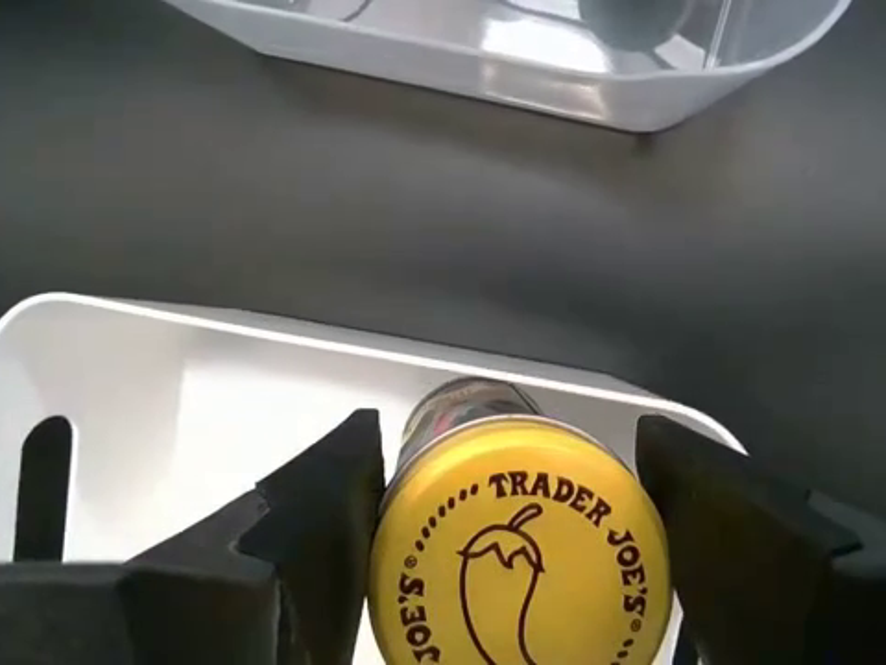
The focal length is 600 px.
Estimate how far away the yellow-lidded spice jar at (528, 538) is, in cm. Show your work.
True size: about 4.2 cm
Edges: (373, 538), (665, 538)
Size in the image = 665 - 373 = 292 px
Distance from the camera = focal length * true size / size in the image = 600 * 4.2 / 292 = 8.6 cm
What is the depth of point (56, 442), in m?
0.25
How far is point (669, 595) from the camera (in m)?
0.09
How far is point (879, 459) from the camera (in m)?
0.20
